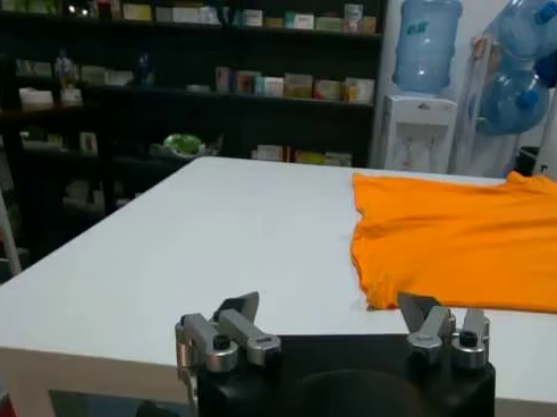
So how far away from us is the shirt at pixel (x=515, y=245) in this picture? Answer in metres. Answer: 0.46 metres
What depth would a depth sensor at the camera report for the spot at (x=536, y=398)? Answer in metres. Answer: 0.24 metres
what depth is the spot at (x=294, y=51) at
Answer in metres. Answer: 1.98 metres
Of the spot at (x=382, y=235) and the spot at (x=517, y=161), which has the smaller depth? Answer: the spot at (x=382, y=235)
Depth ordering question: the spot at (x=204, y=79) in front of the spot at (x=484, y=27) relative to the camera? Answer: no
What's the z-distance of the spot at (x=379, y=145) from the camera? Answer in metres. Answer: 1.87 metres
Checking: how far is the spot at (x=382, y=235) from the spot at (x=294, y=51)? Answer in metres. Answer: 1.73 metres
